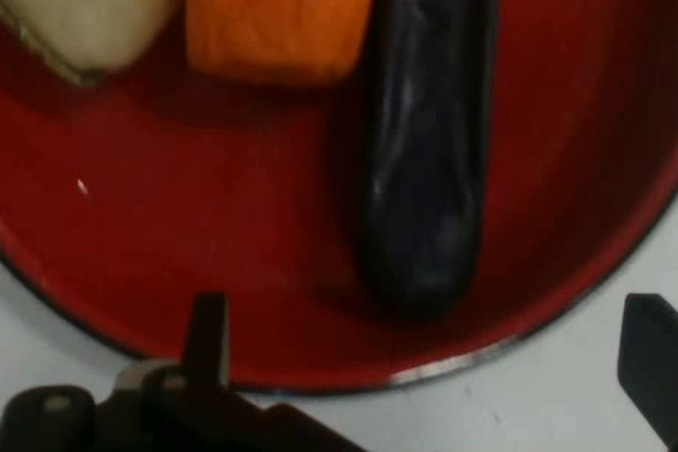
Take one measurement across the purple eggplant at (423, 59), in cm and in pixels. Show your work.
Physical size ≈ 3.3 cm
Edges: (374, 57), (491, 64)
Size in pixels = √((491 - 374)² + (64 - 57)²) = 117 px
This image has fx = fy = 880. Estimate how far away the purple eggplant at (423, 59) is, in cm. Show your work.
Depth = focal length · physical size / size in pixels = 880 · 3.3 / 117 = 24.8 cm
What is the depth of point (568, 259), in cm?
25.2
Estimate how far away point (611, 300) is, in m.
0.27
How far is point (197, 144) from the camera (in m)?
0.29
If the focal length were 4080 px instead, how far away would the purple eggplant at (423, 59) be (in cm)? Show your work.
Depth = focal length · physical size / size in pixels = 4080 · 3.3 / 117 = 115.1 cm
